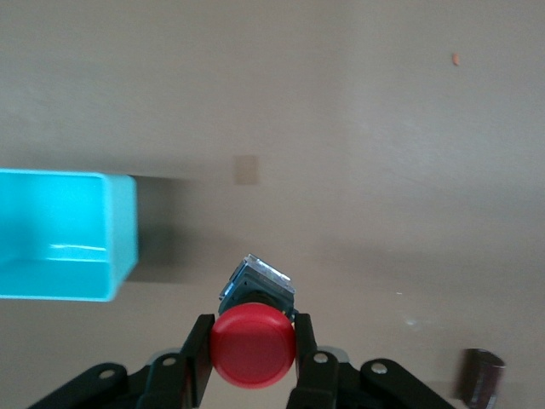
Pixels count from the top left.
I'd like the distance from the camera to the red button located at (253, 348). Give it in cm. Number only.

14.0

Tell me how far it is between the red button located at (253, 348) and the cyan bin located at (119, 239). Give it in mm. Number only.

199

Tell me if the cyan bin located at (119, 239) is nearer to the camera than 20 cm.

no

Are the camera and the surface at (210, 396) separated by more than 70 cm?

no

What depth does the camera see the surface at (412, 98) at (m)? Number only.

0.319

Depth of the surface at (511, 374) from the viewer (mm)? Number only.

378

